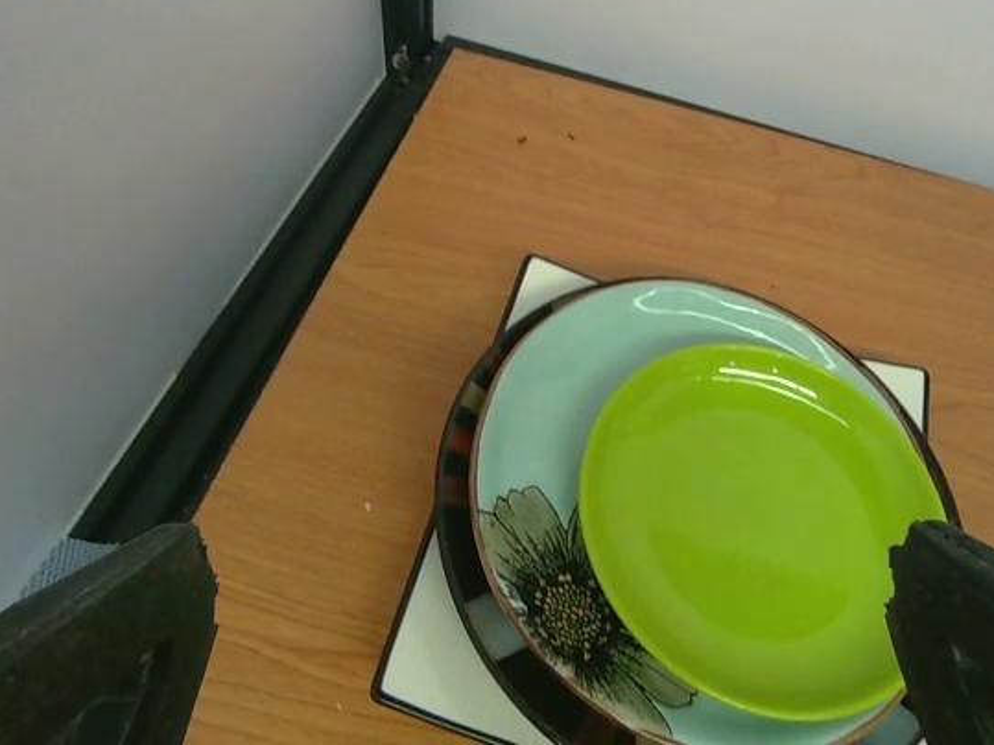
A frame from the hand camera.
Prompt: How should the gripper move sideways to line up with the lime-green plate at (751,491): to the left or to the right?
[1] left
[2] right
Response: 2

Prompt: Someone wants to drag the flowered plate at (557,377) to the lime-green plate at (751,491). Do they drag it right or left in the picture?
[1] right
[2] left
Response: 1

Prompt: If the robot picked up the lime-green plate at (751,491) and carried it over to the flowered plate at (557,377), would it move up or down in the image?
[1] up
[2] down
Response: 1

